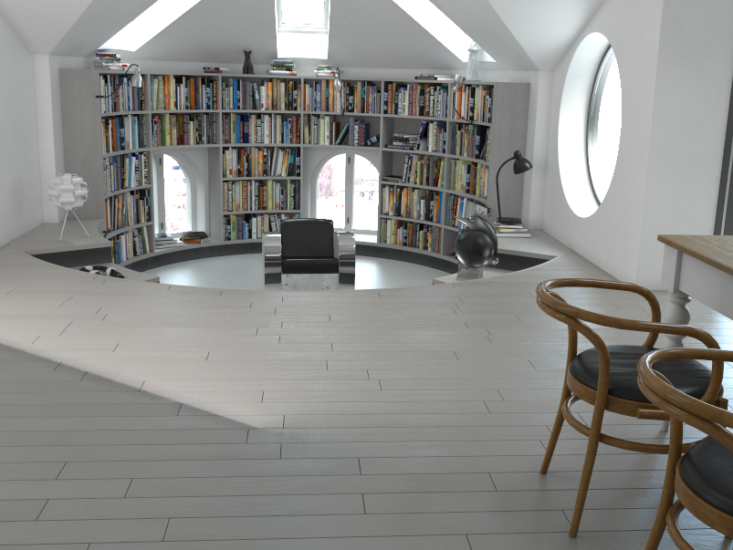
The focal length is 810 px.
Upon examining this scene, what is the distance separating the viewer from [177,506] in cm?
264

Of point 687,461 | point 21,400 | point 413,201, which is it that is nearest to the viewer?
point 687,461

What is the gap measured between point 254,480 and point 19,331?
6.99 feet

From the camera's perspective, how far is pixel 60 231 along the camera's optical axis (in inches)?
275

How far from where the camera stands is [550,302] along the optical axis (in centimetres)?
245

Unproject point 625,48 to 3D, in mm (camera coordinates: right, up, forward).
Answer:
(1834, 1601, 5654)

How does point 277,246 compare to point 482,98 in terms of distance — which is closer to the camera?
point 277,246

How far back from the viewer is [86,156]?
24.6 feet

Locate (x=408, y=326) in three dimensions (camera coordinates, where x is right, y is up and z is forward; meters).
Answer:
(0.24, -0.29, 4.57)

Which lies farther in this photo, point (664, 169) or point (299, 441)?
point (664, 169)

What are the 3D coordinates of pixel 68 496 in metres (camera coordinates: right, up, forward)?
(-0.97, -0.73, 2.68)

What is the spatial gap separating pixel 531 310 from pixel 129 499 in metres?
2.94

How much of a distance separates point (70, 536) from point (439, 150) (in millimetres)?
6869

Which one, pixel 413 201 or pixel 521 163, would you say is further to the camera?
pixel 413 201

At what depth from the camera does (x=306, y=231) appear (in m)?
7.74

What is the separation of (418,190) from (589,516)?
666cm

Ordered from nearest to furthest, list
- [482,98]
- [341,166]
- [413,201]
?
1. [482,98]
2. [413,201]
3. [341,166]

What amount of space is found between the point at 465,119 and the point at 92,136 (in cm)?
358

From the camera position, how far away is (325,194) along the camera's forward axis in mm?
32951

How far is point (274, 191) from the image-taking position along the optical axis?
9.46 meters

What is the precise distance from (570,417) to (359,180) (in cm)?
3111

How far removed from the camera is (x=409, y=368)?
391 centimetres

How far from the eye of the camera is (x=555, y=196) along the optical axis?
23.8 feet
